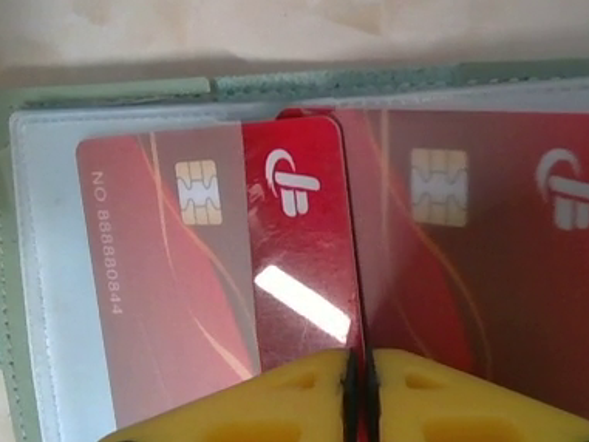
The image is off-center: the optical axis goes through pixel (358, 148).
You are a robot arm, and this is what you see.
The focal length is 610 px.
Determine where the red card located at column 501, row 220 lies with respect to the gripper's fingertips, reporting x, y, z in cm with camera axes x right, y up, z backward.
1.9, 2.5, 0.7
